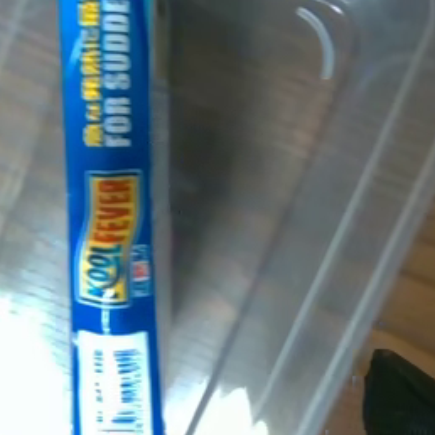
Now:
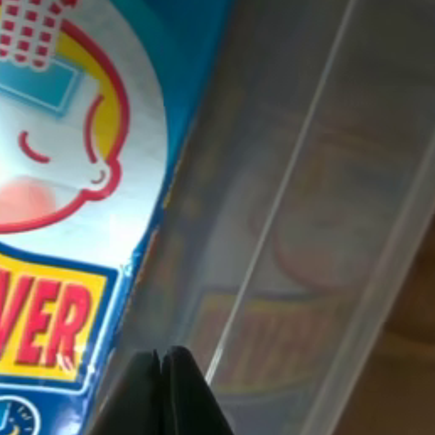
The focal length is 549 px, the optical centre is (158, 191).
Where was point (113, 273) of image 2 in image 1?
moved
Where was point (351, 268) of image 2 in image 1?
out of view
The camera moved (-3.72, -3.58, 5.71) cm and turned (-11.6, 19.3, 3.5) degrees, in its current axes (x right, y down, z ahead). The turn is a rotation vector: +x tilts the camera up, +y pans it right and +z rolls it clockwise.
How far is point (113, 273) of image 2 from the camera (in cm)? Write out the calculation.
Match in image 1: it moved, so can't triangulate
Depth by eye ≈ 14.8 cm
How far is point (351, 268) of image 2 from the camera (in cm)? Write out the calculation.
Match in image 1: out of view, so can't triangulate
Depth by eye ≈ 22.0 cm
